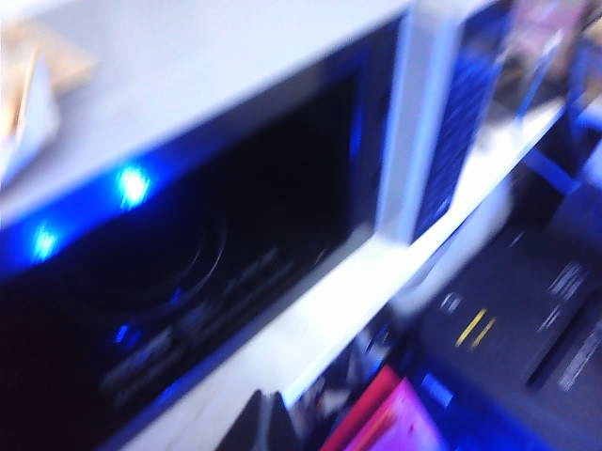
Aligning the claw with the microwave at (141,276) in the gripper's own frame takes 14.8 centimetres left and 15.3 centimetres down.
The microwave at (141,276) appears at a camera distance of 39.6 centimetres.
